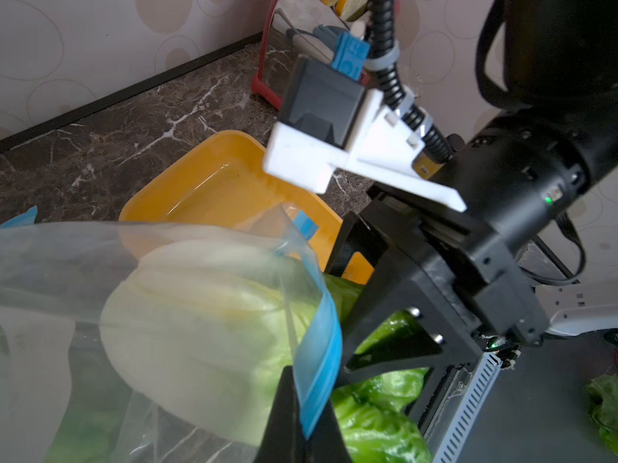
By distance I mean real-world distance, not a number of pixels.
<question>Pixel <72, 120> from pixel <80, 136>, distance? Tell me briefly.</question>
<answer>That's roughly 4.7 cm.</answer>
<question>Pixel <474, 183> from pixel <153, 102>, distance? Tell me briefly.</question>
<answer>That's roughly 55.0 cm.</answer>
<question>Pixel <319, 169> from pixel <226, 69>, distance? Tell me briefly.</question>
<answer>That's roughly 56.5 cm.</answer>
<question>Tell me the distance from the viewpoint to pixel <153, 102>. Tell me briefly.</question>
<answer>Close to 47.6 cm.</answer>
